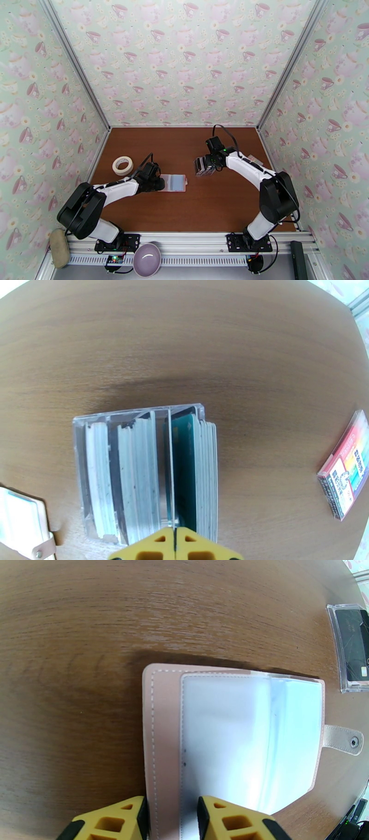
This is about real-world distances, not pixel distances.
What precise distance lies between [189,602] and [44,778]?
0.374 ft

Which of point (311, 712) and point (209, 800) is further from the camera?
point (311, 712)

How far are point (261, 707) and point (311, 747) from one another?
0.076 meters

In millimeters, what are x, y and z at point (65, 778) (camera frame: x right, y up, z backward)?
(-52, -34, -76)

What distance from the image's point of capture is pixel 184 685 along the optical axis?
0.282ft

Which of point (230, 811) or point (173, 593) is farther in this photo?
point (173, 593)

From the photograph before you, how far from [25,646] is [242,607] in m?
0.119

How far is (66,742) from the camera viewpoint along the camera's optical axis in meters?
0.075

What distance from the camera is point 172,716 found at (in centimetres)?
8.5

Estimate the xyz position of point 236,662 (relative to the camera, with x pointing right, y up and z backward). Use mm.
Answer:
(33, 23, -100)

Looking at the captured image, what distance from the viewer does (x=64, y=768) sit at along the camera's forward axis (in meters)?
0.076

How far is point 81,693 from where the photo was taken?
0.252 feet

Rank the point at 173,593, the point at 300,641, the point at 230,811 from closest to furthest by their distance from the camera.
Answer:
the point at 230,811
the point at 173,593
the point at 300,641

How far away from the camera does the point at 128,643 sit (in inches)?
3.22

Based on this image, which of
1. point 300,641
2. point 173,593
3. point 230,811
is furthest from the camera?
point 300,641

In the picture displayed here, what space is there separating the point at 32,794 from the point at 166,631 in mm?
107

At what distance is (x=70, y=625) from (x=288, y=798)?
0.616 ft

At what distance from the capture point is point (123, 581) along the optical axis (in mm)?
78

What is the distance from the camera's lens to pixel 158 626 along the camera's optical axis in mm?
86

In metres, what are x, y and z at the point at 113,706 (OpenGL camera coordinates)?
(-0.027, -0.001, -0.082)

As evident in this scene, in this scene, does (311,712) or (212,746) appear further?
(311,712)

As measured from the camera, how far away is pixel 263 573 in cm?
10.6

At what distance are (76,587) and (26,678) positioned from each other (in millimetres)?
49
